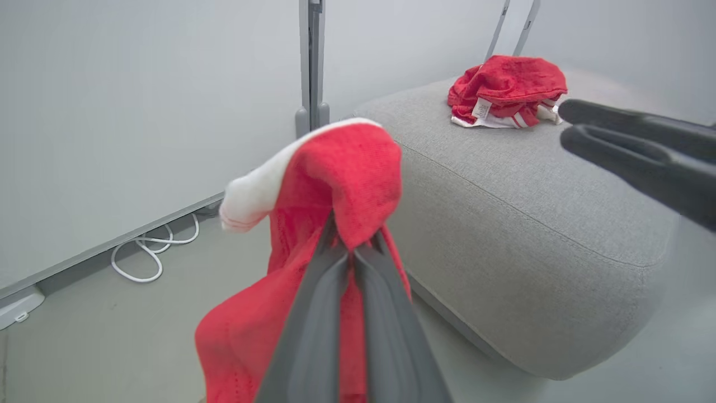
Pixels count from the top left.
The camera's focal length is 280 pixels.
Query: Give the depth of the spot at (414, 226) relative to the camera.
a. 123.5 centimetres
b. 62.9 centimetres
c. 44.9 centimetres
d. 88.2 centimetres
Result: c
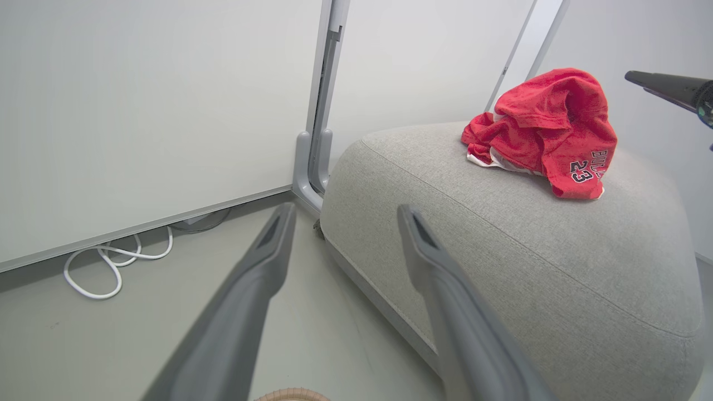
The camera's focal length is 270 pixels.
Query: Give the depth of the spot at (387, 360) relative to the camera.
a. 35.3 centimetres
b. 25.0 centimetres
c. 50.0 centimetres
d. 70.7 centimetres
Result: c
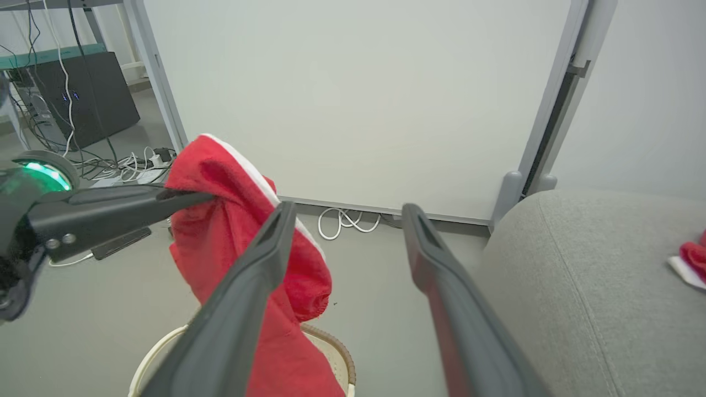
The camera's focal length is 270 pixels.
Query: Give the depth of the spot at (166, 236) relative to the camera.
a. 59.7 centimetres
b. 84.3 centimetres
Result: b
